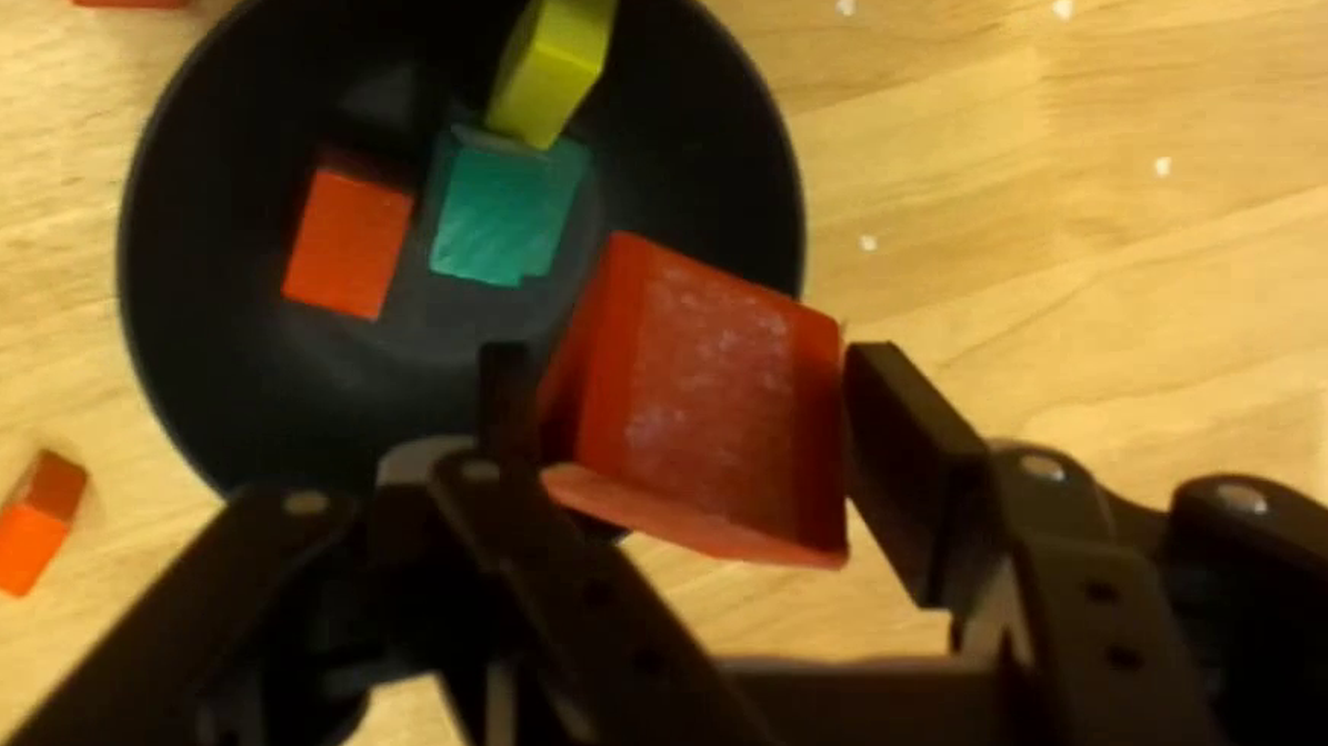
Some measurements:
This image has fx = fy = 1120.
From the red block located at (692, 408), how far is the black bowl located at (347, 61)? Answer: Close to 18.3 cm.
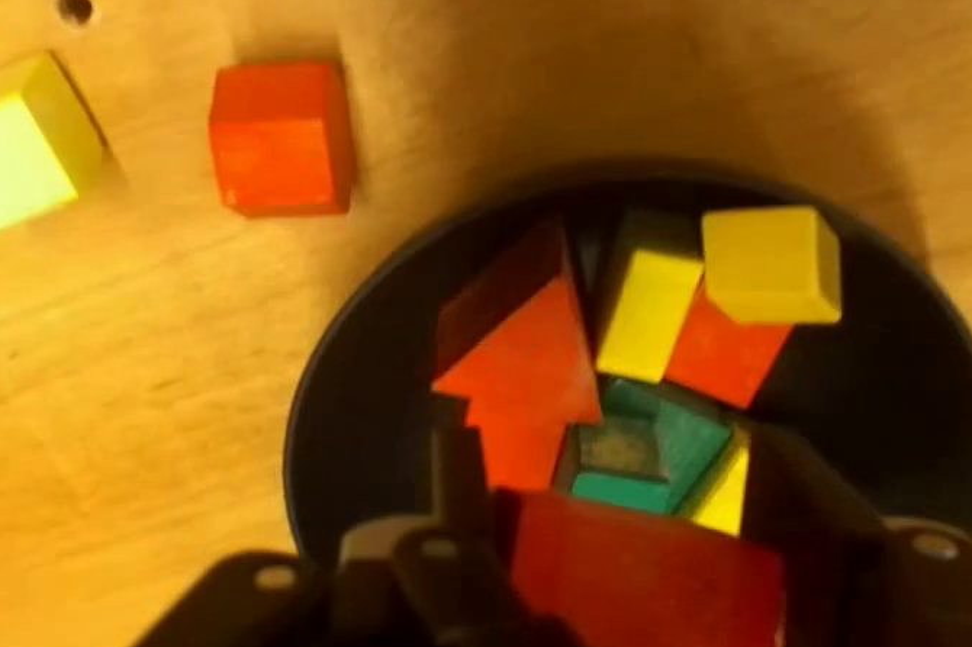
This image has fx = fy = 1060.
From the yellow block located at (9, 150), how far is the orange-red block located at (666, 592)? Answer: Close to 19.9 cm.
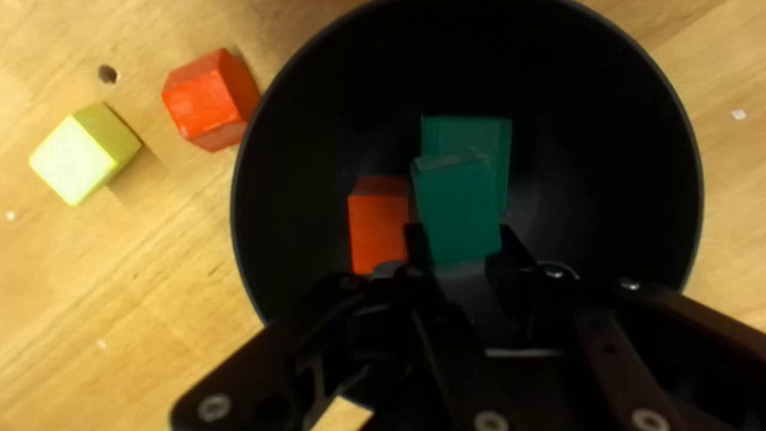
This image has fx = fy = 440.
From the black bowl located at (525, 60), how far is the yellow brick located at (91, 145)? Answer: Close to 19.1 cm.
